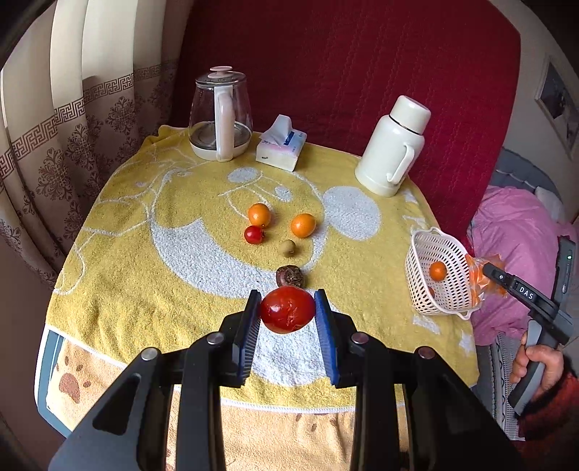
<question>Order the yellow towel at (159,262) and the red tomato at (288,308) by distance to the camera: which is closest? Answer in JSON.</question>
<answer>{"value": "red tomato"}</answer>
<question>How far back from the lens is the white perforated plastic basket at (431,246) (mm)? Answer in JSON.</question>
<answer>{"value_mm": 372}</answer>
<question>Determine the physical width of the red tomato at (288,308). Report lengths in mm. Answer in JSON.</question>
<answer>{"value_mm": 29}</answer>
